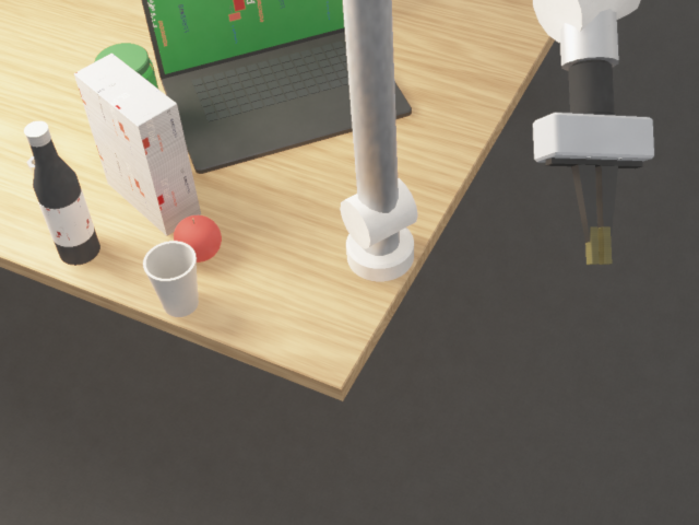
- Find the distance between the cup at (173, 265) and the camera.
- 142 cm
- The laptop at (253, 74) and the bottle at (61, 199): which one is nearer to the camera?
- the bottle
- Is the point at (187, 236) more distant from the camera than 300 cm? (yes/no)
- no
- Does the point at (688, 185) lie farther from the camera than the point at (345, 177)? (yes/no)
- yes
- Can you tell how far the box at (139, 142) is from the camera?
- 139 cm
